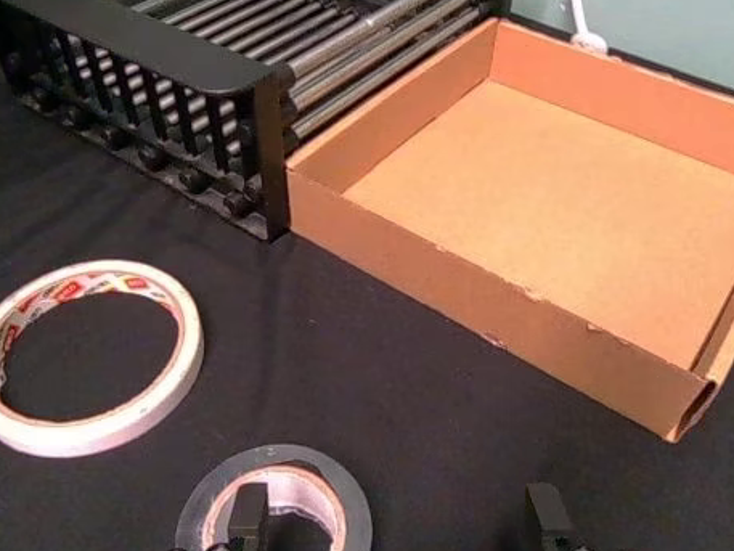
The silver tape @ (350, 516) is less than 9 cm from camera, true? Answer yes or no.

No.

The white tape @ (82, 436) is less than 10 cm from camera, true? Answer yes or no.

No.

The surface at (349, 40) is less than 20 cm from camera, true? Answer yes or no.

No.

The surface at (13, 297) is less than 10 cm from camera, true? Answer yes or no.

No.

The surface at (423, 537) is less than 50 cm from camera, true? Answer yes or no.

Yes.

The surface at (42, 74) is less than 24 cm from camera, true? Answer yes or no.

No.

